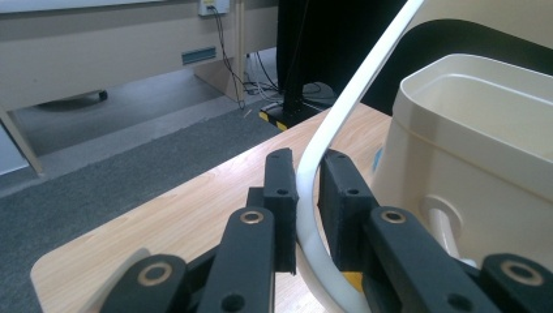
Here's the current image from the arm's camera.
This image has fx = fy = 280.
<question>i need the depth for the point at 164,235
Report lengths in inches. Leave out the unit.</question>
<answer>17</answer>
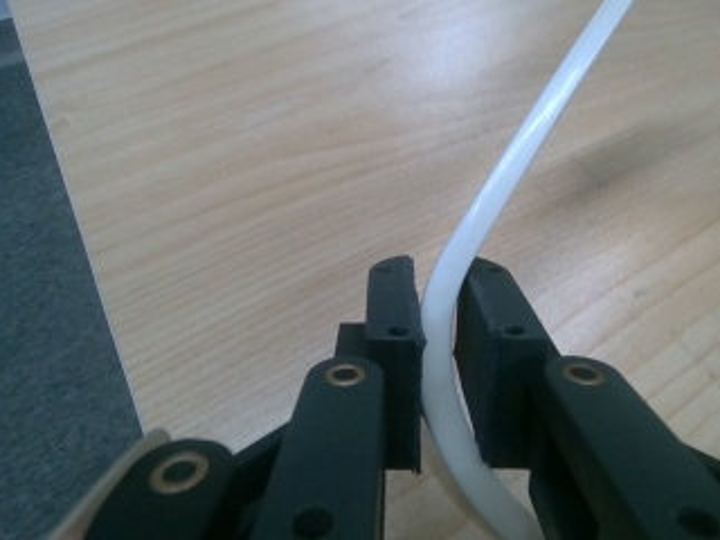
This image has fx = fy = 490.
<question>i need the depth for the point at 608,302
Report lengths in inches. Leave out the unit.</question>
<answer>6</answer>
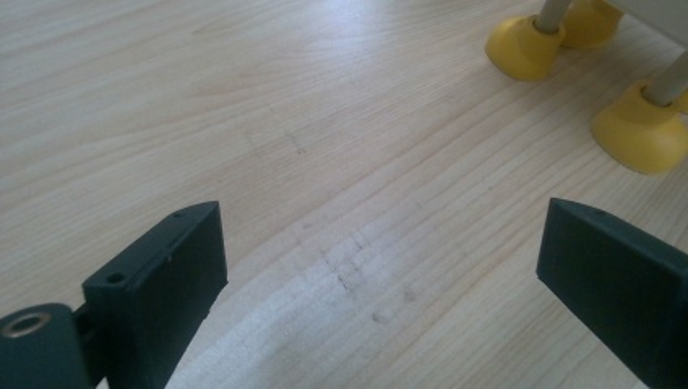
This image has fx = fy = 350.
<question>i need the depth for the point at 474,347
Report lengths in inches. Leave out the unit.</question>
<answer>6</answer>
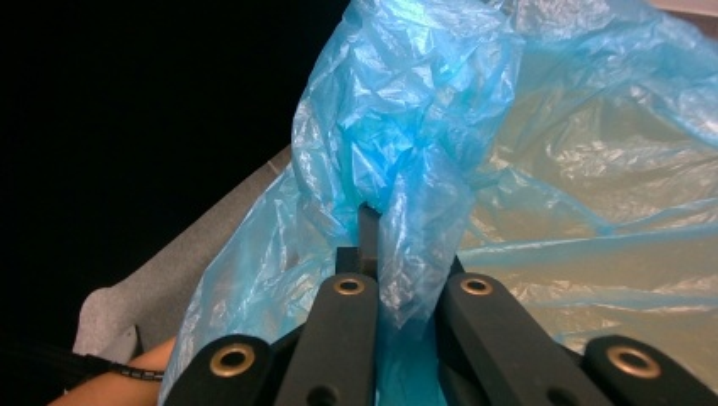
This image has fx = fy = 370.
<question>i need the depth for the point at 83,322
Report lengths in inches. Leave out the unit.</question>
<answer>57</answer>
